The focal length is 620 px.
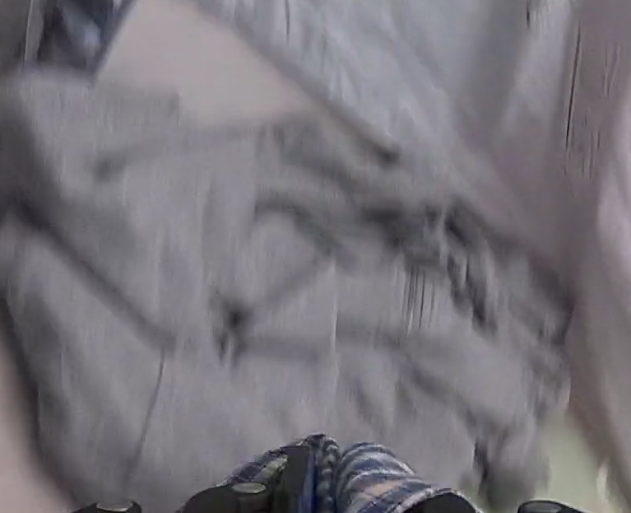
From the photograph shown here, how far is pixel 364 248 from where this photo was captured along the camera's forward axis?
1.203 feet

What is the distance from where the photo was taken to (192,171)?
28.4 centimetres

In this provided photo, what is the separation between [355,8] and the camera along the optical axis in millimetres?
315

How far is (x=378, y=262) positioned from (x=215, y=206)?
0.381ft

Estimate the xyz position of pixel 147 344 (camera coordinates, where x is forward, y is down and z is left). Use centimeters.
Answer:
(24.4, 3.5, 6.8)

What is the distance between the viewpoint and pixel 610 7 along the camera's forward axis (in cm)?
36.9

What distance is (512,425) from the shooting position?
0.363 metres

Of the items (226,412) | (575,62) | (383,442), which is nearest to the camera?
(226,412)

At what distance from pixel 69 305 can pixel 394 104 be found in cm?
23.8

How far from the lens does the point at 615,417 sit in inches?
19.87

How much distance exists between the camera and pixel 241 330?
0.286m

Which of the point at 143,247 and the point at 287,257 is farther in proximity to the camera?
the point at 287,257

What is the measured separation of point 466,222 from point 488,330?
0.088 m

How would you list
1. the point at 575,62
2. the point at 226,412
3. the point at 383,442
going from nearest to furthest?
the point at 226,412, the point at 383,442, the point at 575,62

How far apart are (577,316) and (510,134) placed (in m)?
0.182

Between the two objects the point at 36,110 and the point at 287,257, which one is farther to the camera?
the point at 287,257

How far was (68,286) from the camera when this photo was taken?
233 millimetres

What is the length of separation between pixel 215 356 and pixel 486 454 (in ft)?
0.624

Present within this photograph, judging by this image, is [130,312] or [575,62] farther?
[575,62]

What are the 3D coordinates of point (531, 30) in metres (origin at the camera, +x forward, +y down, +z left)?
(0.382, -0.156, -0.144)

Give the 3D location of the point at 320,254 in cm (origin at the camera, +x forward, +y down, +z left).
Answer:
(34.0, -0.1, -0.3)

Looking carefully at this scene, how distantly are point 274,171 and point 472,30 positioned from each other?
0.525ft

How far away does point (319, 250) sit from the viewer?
13.45 inches
